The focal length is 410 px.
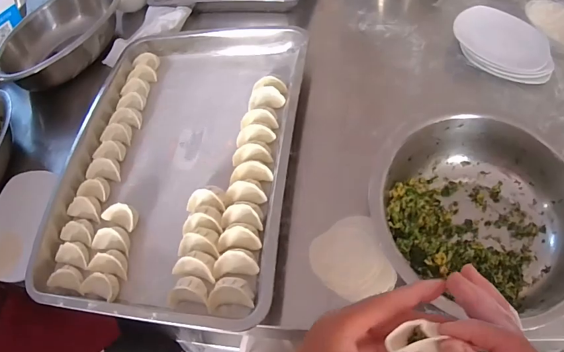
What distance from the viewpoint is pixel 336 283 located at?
1.510 ft

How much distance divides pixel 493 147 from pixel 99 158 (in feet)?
1.90

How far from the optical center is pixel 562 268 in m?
0.40

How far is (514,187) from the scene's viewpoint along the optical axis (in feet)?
1.63

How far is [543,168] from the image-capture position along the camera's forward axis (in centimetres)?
47.0

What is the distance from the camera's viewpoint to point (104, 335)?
65.3cm

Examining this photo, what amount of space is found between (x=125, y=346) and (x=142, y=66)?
2.167 feet

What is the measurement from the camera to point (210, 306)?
0.44 meters

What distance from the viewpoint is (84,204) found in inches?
21.06

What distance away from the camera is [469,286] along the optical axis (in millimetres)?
247

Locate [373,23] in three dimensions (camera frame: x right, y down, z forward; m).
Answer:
(0.165, -0.303, 0.746)

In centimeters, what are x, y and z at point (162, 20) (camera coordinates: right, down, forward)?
(-24.8, -31.4, 75.3)

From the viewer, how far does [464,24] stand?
2.141ft

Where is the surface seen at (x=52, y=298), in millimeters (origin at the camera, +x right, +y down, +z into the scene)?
(-299, 138, 442)

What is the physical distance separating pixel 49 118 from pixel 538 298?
1001mm

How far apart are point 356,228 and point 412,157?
119 mm

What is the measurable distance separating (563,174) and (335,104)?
354 mm
